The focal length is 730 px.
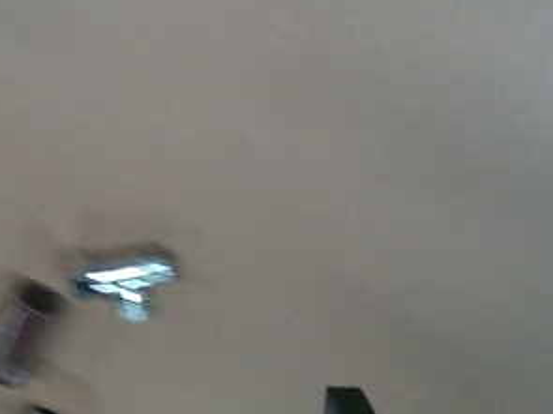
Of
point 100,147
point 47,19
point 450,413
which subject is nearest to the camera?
point 47,19

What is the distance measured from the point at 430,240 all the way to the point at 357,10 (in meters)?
0.135

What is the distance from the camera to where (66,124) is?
0.403 m

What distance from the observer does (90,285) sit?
42.4 cm

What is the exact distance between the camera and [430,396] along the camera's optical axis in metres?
0.462

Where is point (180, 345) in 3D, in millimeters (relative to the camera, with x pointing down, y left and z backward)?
(85, 60, -452)

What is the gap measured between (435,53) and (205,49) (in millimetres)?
120

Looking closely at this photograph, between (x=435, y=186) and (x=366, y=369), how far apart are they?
12.1 centimetres

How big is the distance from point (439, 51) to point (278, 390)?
0.223 meters

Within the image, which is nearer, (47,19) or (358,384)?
(47,19)

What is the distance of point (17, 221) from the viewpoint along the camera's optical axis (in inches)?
16.71

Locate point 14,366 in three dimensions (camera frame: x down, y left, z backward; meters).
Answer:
(0.099, 0.162, -0.438)

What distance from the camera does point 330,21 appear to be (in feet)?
1.260

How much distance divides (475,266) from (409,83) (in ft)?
0.368

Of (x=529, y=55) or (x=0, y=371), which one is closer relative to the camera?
(x=529, y=55)

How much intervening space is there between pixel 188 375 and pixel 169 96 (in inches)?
6.99

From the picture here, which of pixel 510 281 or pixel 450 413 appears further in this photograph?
pixel 450 413

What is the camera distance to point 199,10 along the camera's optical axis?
1.251ft

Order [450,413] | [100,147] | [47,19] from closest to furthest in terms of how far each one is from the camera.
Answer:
1. [47,19]
2. [100,147]
3. [450,413]

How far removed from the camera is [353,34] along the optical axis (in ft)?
1.269

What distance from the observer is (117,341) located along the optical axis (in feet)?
1.484

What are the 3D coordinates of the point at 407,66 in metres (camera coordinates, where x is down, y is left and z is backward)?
(-0.074, -0.068, -0.393)

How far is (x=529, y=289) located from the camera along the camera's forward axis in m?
0.437
